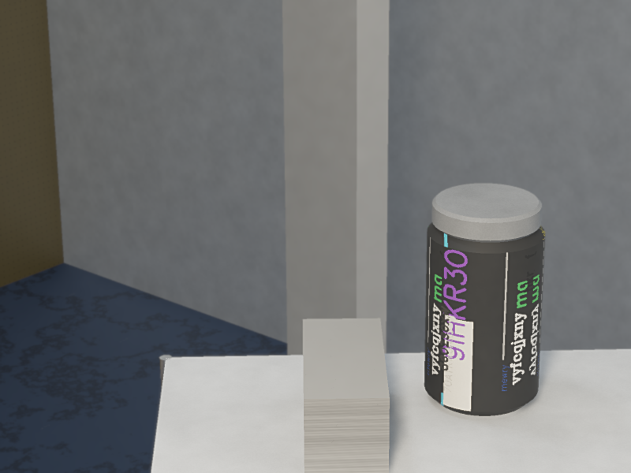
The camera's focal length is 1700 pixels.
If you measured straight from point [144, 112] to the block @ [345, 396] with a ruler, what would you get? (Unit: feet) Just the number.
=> 12
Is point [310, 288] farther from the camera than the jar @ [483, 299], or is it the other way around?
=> point [310, 288]
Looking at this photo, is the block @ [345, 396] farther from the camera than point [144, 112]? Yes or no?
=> no
